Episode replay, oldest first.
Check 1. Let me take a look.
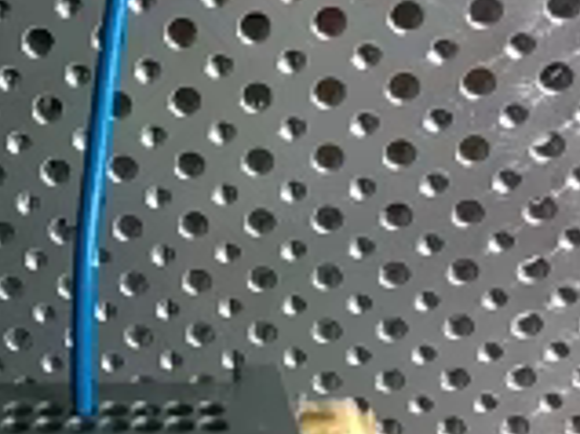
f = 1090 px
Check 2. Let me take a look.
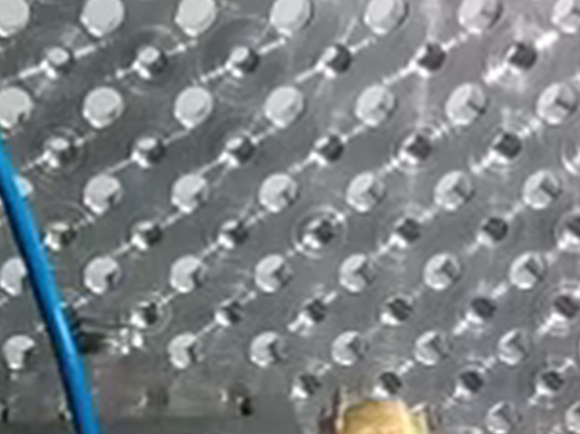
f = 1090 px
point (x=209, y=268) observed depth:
10.0 inches.
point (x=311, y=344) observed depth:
10.4 inches.
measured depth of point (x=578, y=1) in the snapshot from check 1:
12.2 inches.
